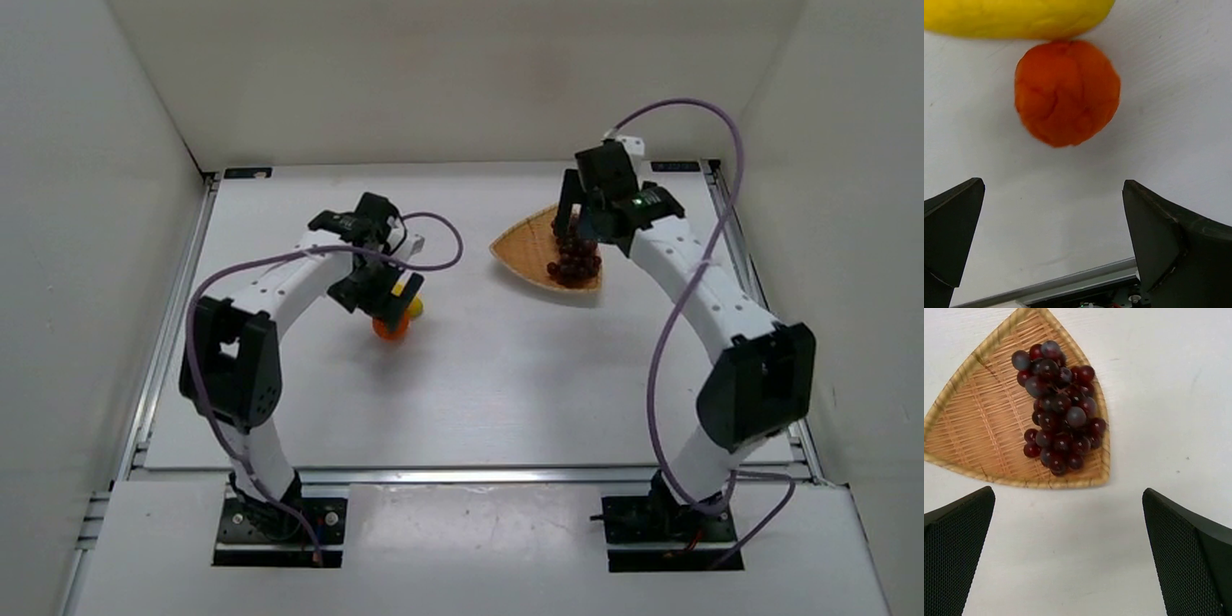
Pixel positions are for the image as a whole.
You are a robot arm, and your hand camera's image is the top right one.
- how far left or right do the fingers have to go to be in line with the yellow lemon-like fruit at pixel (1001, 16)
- left by 2.3 centimeters
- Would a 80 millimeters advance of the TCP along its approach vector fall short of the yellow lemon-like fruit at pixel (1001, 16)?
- no
